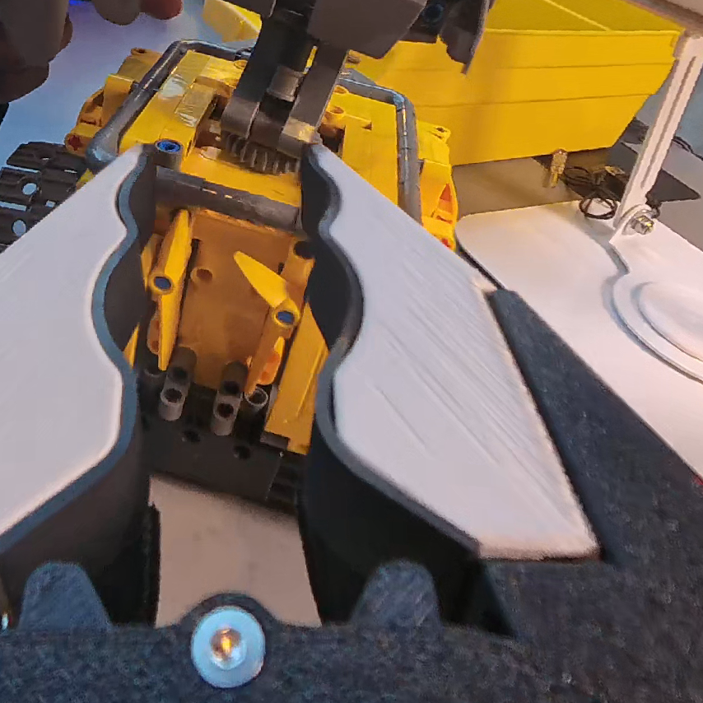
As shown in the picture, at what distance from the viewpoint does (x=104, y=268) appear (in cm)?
9.2

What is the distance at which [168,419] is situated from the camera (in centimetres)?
20.1

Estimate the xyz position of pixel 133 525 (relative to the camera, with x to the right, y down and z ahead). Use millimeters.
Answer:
(-27, 20, 81)

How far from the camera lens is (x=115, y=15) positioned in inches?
8.62

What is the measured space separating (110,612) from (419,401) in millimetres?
143

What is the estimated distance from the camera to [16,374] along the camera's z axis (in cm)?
7.6

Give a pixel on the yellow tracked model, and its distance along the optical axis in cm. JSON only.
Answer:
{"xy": [216, 291], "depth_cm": 17.9}

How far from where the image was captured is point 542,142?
0.49m

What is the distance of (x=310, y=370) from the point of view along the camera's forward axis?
0.18m

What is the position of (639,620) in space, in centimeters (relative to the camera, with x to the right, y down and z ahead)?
(2.3, 2.2, 6.8)

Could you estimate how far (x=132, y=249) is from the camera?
0.318ft

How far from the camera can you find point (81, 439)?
0.07 m
